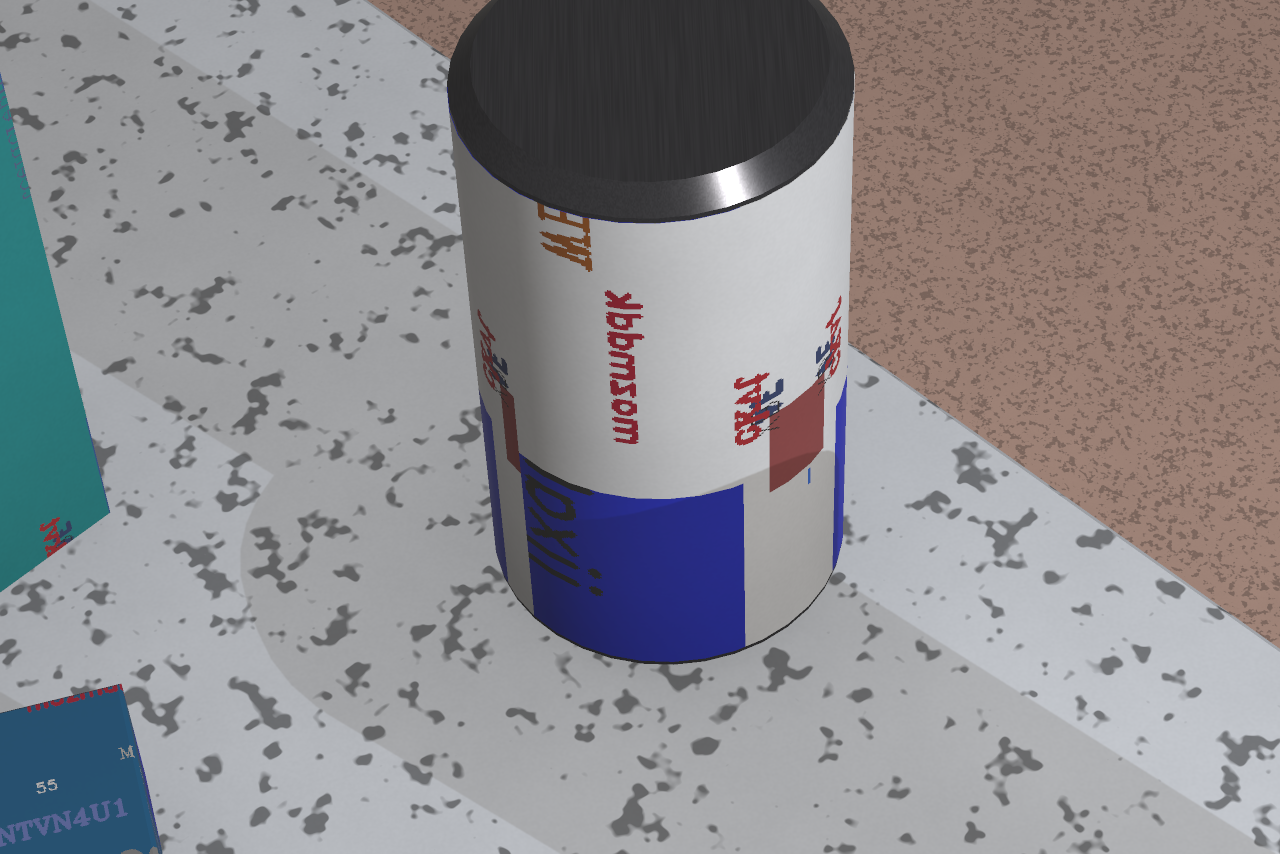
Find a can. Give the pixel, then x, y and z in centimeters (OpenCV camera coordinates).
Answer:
(659, 310), at (0.3, -1.9, 49.4)

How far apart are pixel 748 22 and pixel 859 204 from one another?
3.311 feet

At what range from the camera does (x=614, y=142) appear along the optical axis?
48.4 centimetres

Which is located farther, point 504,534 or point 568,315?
point 504,534

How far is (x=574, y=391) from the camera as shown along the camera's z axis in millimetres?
513

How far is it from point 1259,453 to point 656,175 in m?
0.95

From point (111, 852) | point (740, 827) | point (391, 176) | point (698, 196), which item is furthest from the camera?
point (391, 176)

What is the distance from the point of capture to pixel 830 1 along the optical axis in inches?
63.26

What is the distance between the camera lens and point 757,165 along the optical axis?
48.1cm

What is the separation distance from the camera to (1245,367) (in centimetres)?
142.7

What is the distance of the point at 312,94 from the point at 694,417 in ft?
0.64

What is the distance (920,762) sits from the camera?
553 mm

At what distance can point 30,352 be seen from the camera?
0.56 meters

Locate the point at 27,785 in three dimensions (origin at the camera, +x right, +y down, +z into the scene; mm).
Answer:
(-103, 60, 520)

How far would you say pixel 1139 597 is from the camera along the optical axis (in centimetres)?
57.6

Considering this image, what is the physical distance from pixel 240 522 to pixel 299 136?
108 millimetres

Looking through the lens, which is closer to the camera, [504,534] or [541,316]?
[541,316]

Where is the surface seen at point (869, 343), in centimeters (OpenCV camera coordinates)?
(10.7, -3.9, 144.5)
